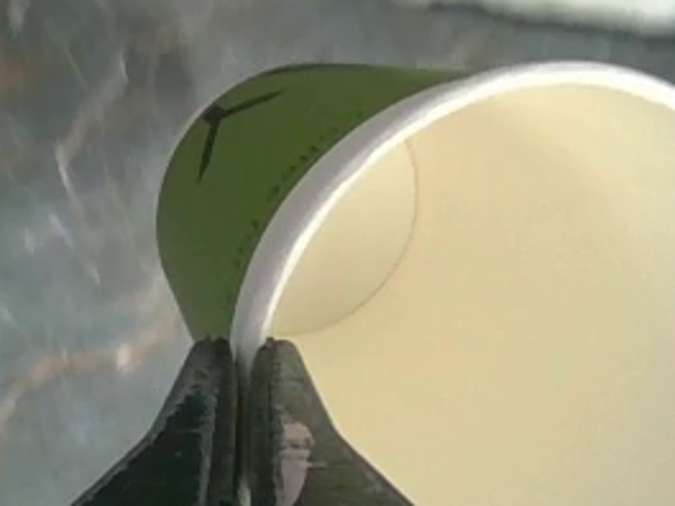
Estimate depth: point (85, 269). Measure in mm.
319 mm
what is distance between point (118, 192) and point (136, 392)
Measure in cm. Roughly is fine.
6 cm
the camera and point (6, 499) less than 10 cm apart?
nope
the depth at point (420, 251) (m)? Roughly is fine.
0.23 m
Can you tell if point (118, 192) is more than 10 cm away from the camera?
yep
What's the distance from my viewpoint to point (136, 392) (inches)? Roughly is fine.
13 in
